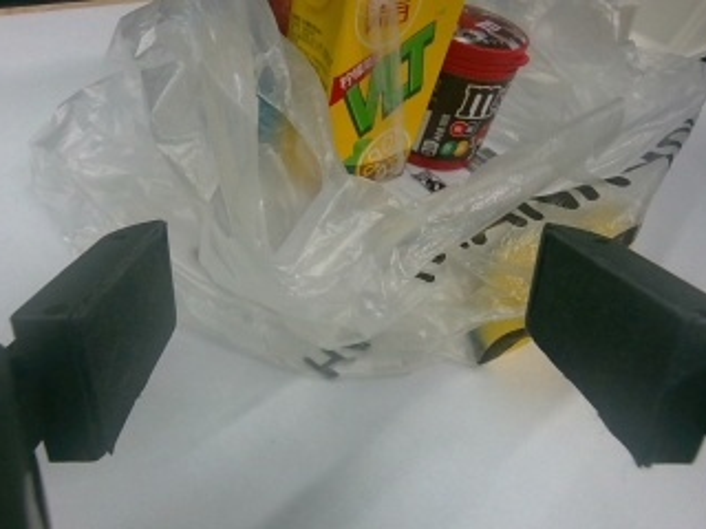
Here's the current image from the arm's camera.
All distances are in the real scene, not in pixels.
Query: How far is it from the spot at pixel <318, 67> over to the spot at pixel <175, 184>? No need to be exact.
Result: Roughly 8 centimeters.
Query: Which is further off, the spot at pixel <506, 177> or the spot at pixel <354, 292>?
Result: The spot at pixel <506, 177> is more distant.
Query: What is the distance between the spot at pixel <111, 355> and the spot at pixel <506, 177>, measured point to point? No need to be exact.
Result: ~16 centimeters
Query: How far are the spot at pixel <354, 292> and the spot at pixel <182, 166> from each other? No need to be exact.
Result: They're about 8 centimeters apart.
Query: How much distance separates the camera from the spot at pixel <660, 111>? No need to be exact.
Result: Around 25 centimeters.
